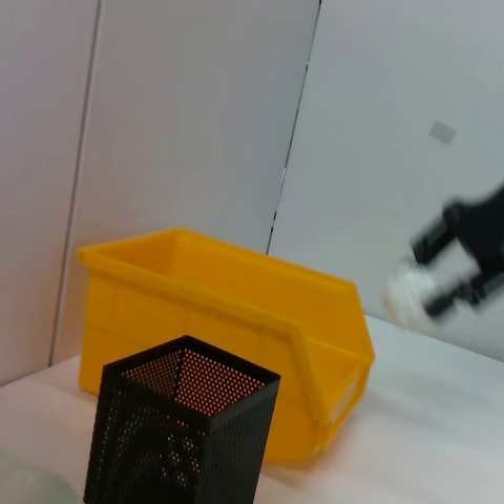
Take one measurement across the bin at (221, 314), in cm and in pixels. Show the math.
Real span ~ 24.0 cm
Edges: (85, 302), (364, 390)
Apparent span = sqrt((364 - 85)**2 + (390 - 302)**2) = 293 px
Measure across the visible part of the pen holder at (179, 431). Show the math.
Real span ~ 9.5 cm
Edges: (95, 413), (266, 439)
Apparent span = sqrt((266 - 95)**2 + (439 - 413)**2) = 173 px
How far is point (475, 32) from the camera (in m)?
0.79
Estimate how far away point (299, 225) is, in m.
0.91
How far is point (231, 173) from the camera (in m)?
0.75
